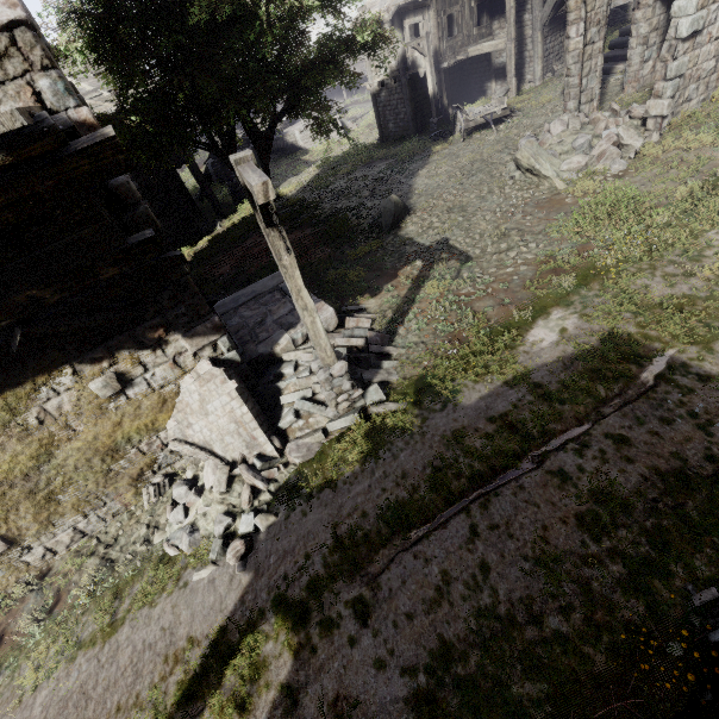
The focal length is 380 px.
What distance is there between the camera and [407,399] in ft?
23.7

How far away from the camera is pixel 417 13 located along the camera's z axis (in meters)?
18.5

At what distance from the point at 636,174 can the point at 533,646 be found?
10908 mm

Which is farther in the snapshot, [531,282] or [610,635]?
[531,282]

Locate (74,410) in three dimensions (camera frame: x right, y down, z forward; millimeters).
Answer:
(-4821, 846, 6427)

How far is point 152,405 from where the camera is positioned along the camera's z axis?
707 centimetres

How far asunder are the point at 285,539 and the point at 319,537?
58cm

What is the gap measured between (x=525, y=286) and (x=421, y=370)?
10.3ft

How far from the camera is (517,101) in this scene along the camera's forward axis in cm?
1867

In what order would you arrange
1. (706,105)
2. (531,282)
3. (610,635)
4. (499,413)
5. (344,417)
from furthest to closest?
1. (706,105)
2. (531,282)
3. (344,417)
4. (499,413)
5. (610,635)

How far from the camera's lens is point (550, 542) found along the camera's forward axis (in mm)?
4757

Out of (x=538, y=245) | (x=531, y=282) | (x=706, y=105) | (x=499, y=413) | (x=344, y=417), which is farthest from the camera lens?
(x=706, y=105)

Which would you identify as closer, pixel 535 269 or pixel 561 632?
pixel 561 632

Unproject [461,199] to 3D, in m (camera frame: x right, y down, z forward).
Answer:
(3.36, -5.31, 12.49)

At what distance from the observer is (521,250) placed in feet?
30.5

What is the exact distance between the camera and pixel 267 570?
5.75m

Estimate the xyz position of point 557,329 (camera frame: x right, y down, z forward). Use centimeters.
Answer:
(366, -57, 706)

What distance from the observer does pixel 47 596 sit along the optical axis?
22.9 feet

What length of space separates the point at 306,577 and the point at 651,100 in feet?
47.0

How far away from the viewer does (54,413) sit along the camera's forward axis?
20.6 feet

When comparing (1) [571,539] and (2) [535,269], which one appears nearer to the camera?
(1) [571,539]

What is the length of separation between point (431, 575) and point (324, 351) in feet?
12.1

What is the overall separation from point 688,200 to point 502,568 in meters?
8.74
